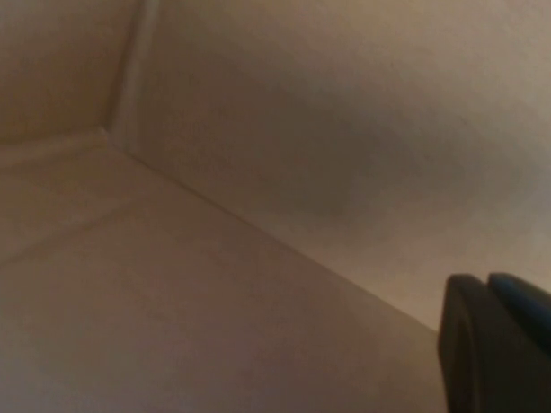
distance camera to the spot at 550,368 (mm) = 82
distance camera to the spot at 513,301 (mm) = 103
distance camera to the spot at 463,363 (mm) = 84
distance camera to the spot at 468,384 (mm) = 77
